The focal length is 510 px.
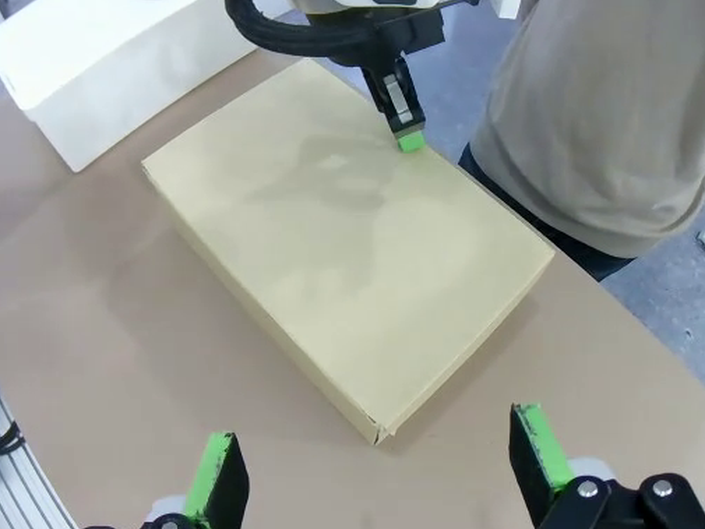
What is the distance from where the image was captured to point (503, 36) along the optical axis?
2.203 m

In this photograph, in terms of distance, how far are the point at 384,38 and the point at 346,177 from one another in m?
0.156

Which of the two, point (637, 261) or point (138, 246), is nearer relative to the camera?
point (138, 246)

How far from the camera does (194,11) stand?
560 mm

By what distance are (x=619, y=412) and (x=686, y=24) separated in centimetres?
40.7

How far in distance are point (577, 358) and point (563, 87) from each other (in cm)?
31.1

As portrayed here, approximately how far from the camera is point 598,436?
0.459 metres

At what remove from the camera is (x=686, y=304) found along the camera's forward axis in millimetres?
1465

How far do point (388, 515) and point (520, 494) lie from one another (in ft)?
0.420

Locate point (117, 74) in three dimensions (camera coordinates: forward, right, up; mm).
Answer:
(546, -290, 230)

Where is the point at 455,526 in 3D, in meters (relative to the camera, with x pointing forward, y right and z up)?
(0.426, 0.095, -0.247)

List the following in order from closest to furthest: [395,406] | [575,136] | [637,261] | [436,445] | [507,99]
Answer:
[395,406], [436,445], [575,136], [507,99], [637,261]

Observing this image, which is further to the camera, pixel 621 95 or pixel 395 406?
pixel 621 95

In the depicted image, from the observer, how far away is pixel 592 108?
0.518 meters

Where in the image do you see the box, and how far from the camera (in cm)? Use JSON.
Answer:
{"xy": [349, 244], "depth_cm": 42.1}

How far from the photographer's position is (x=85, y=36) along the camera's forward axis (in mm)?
567

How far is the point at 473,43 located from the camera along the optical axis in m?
2.176

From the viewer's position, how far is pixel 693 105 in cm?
44.2
